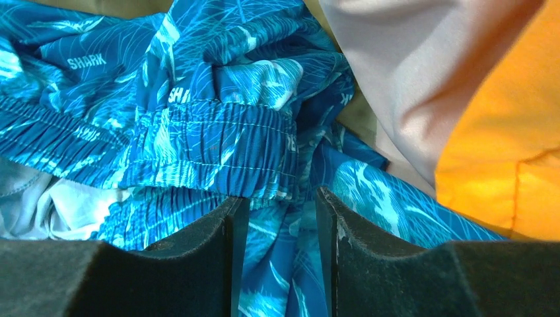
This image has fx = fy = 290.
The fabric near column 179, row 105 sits 0.067 meters from the gripper's fingertips.
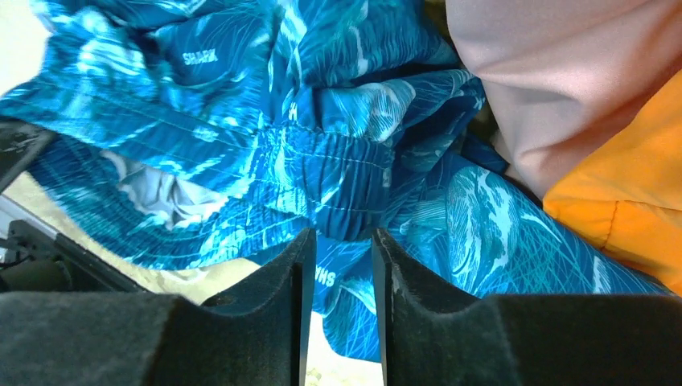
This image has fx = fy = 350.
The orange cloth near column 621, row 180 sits 0.100 meters from the gripper's fingertips.
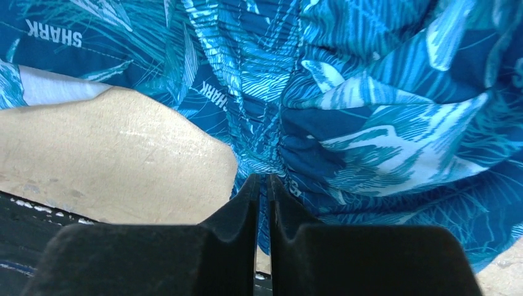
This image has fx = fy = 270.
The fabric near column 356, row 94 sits 0.067 meters from the gripper's fingertips.
